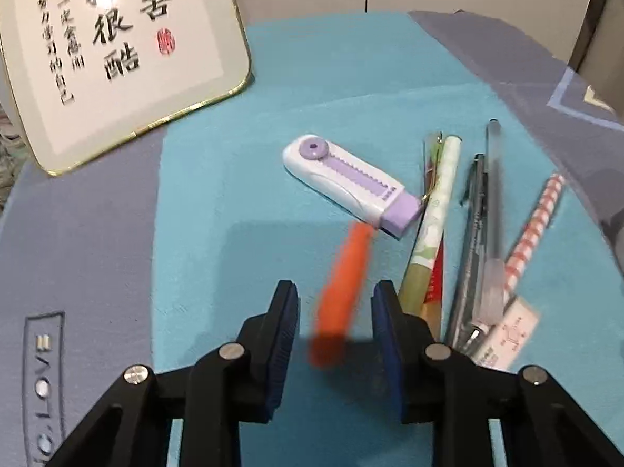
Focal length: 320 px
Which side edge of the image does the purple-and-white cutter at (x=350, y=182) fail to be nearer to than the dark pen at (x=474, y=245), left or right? right
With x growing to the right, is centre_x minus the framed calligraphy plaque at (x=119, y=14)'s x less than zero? no
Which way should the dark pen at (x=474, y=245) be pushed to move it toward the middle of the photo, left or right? left
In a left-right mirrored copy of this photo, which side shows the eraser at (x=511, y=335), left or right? left
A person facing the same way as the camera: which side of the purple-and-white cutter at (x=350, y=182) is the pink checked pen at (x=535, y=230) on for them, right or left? right
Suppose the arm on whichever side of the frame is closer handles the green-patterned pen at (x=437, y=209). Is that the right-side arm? yes
